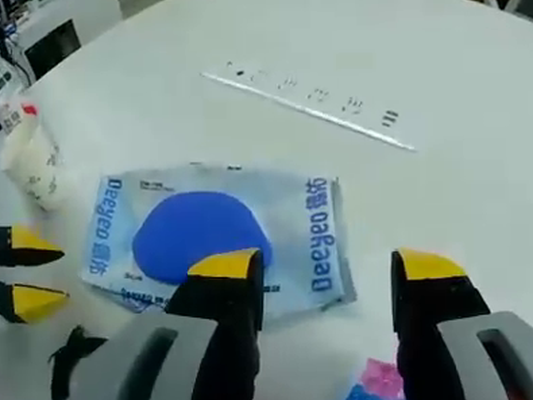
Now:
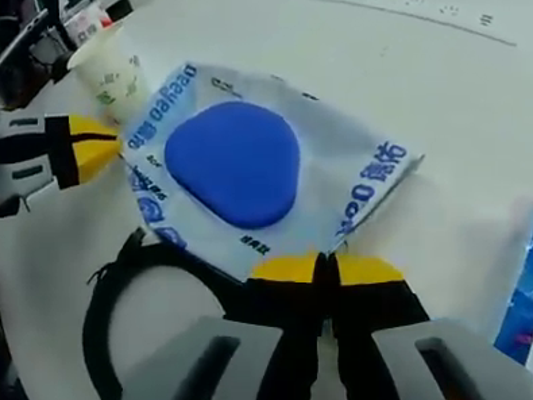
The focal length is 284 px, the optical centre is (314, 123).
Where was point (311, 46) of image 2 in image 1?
[207, 153]
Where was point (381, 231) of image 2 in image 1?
hidden
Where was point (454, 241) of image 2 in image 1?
[308, 367]
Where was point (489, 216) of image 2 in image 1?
[343, 349]
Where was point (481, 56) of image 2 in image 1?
[374, 171]
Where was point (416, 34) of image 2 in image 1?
[311, 142]
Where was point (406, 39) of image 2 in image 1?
[299, 150]
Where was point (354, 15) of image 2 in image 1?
[255, 111]
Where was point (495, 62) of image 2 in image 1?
[388, 180]
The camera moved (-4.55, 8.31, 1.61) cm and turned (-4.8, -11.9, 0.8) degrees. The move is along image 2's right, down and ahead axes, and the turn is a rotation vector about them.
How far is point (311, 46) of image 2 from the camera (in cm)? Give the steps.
Same point in image 1: (207, 153)
Lens distortion: too large to triangulate
Estimated depth ~ 27.1 cm
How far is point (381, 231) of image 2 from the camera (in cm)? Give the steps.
Same point in image 1: hidden, so can't triangulate
Estimated depth ~ 13.9 cm
